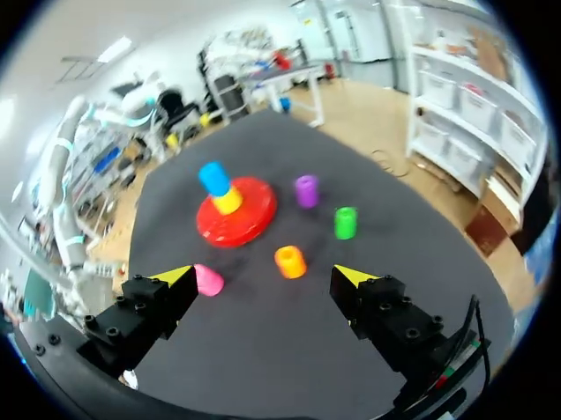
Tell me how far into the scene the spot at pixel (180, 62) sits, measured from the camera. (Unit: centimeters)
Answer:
approximately 210.5 centimeters
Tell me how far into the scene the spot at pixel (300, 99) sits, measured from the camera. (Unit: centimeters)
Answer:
approximately 250.4 centimeters
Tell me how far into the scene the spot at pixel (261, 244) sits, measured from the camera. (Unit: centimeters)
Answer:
approximately 33.1 centimeters
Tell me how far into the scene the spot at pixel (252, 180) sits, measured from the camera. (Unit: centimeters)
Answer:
approximately 41.5 centimeters
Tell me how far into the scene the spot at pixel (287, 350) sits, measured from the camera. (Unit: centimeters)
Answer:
approximately 20.5 centimeters
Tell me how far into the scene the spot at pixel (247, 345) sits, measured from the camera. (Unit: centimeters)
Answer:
approximately 21.9 centimeters
